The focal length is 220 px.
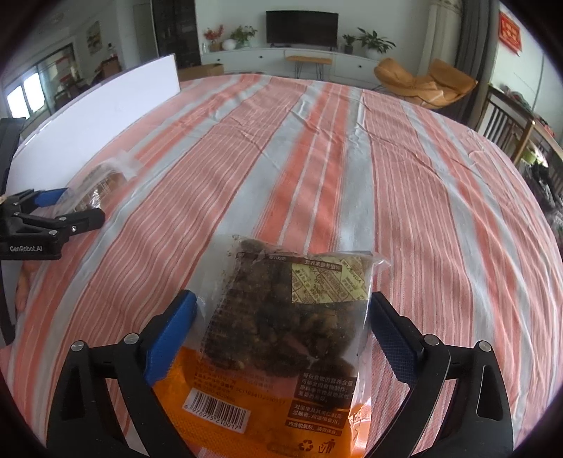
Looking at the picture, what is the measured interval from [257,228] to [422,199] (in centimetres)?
14.7

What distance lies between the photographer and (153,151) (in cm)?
21.7

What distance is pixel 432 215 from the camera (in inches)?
5.97

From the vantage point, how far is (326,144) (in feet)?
0.683

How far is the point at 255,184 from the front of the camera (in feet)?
0.563

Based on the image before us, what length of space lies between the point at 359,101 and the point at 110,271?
404 millimetres

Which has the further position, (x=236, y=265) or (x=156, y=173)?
(x=156, y=173)

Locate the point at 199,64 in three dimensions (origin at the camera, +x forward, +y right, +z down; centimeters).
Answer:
(222.8, -111.9, -238.9)

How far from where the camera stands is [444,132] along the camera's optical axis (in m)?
0.269

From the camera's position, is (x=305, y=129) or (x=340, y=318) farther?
(x=305, y=129)

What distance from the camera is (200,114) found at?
27.3 cm

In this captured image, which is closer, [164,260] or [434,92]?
[164,260]

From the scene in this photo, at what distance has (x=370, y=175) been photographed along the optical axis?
0.179 metres

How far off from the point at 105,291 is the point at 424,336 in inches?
7.32

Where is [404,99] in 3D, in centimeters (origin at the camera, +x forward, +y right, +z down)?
(118.0, 92.5, -98.8)

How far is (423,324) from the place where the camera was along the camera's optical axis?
0.328ft

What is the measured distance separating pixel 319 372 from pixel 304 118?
0.266 meters

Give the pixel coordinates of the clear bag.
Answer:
(102, 184)
